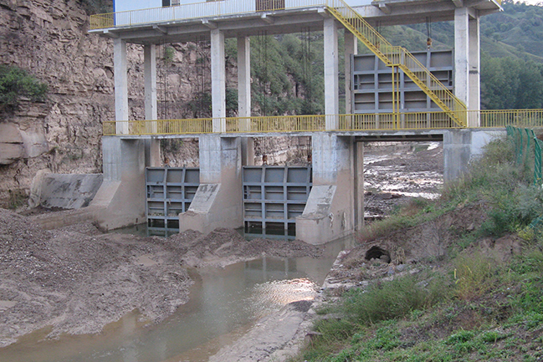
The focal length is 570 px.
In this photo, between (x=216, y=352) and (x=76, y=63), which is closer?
(x=216, y=352)

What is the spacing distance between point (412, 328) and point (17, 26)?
92.6ft

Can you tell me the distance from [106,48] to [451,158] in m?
23.0

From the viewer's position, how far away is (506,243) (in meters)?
10.5

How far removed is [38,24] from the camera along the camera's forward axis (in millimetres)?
31242

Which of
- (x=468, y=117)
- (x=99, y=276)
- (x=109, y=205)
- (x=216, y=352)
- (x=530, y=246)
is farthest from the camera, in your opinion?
(x=109, y=205)

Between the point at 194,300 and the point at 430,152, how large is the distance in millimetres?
49344

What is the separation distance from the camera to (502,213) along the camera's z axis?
1108 centimetres

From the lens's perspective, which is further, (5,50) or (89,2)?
(89,2)

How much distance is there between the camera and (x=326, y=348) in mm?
9081

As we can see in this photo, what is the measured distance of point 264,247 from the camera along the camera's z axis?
22191 mm

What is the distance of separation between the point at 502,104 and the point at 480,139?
182ft

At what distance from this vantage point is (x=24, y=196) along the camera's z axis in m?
29.2

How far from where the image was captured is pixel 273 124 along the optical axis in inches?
1013

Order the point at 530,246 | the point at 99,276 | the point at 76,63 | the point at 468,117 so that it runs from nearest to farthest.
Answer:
1. the point at 530,246
2. the point at 99,276
3. the point at 468,117
4. the point at 76,63

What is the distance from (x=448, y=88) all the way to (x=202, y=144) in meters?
11.0

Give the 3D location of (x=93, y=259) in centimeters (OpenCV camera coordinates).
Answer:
(-577, 255, 1838)

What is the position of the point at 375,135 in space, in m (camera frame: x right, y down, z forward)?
(4.35, -1.89, 24.15)

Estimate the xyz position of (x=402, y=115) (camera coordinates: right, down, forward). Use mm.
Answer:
(5342, -2652, 23481)

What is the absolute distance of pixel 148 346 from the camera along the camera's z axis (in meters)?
12.7

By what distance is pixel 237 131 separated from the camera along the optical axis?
26476mm

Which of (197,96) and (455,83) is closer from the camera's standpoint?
(455,83)

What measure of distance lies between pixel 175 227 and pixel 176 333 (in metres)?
15.5
